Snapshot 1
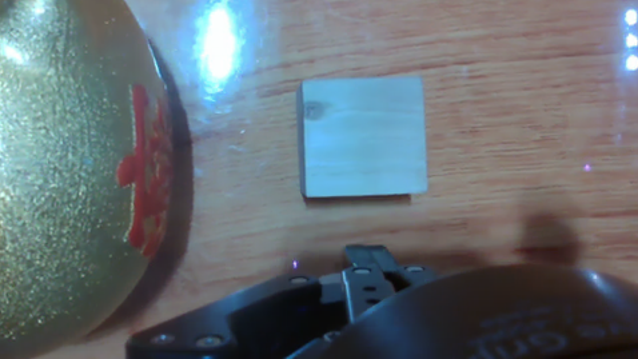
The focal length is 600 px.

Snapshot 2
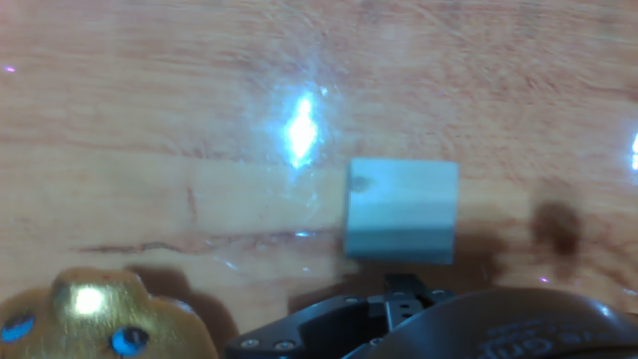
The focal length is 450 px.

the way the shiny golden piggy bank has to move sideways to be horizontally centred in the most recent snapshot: right.
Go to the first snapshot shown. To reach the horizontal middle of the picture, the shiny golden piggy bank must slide right.
